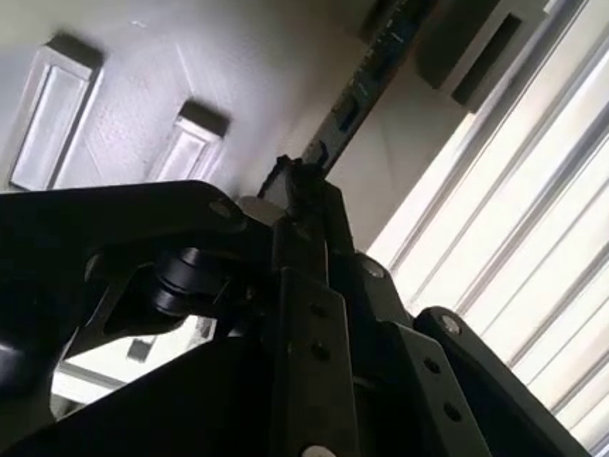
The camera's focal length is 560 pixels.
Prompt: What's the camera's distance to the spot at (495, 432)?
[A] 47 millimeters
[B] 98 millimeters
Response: [B] 98 millimeters

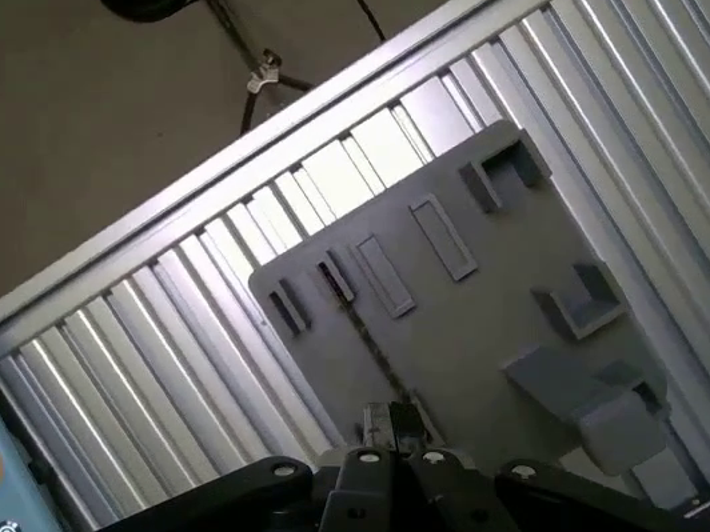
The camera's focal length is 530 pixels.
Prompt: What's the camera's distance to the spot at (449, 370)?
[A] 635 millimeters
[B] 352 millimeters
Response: [B] 352 millimeters

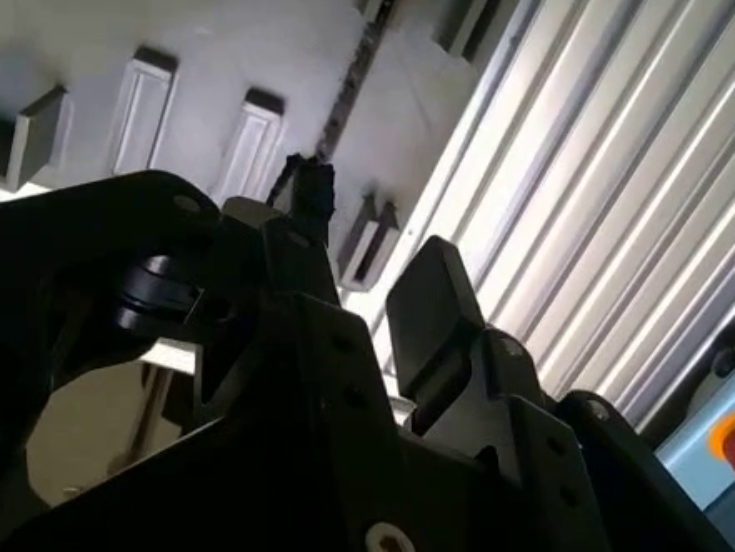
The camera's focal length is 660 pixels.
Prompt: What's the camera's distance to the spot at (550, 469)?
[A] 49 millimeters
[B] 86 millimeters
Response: [B] 86 millimeters

